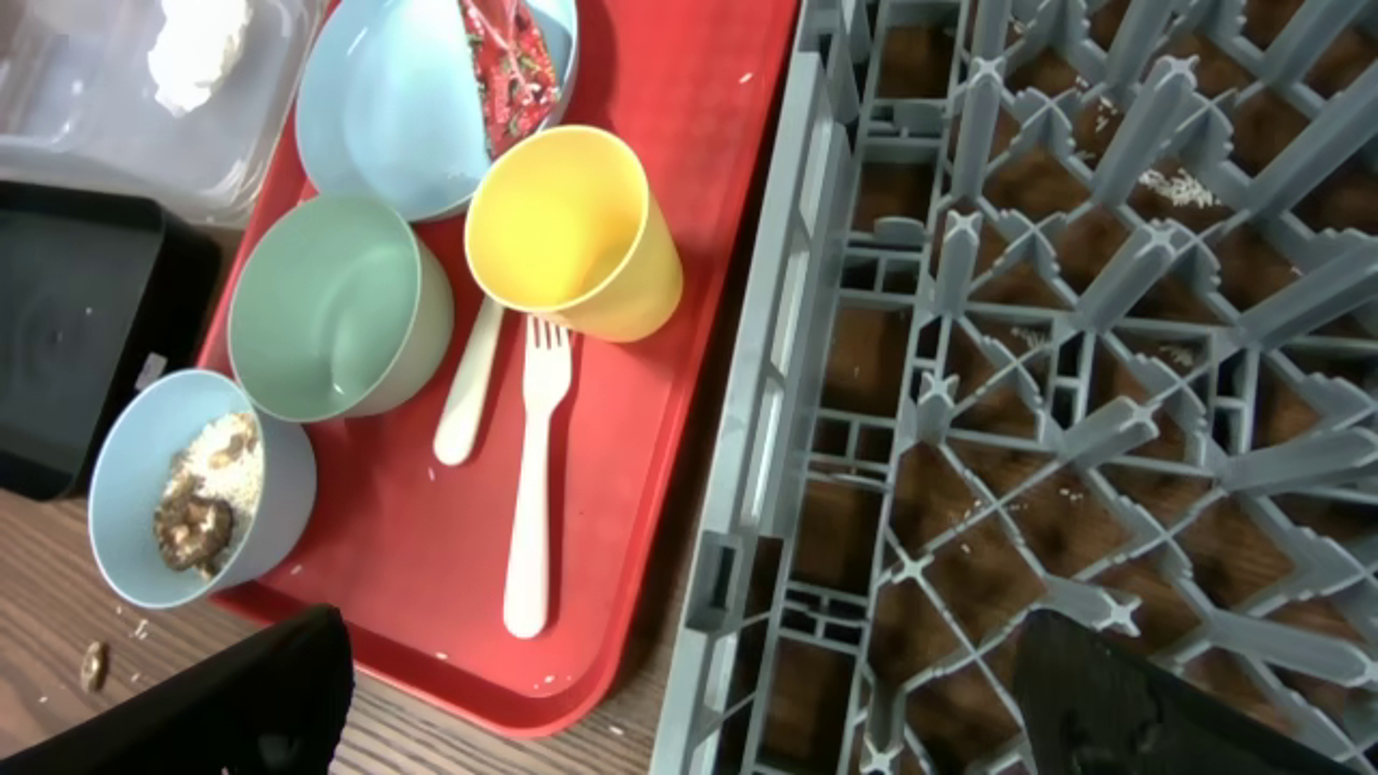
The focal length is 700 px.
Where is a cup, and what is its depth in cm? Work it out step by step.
Position in the image: (567, 233)
Endpoints: (476, 192), (680, 261)
Apparent span = √((680 - 476)² + (261 - 192)²) = 215 px
True span ≈ 8.7 cm
Depth = focal length · true span / apparent span = 700 · 8.7 / 215 = 28.3 cm
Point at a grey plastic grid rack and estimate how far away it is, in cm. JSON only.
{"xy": [916, 270], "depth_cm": 29.2}
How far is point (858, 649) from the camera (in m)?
0.265
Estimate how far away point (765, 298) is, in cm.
21.9
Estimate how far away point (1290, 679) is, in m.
0.233
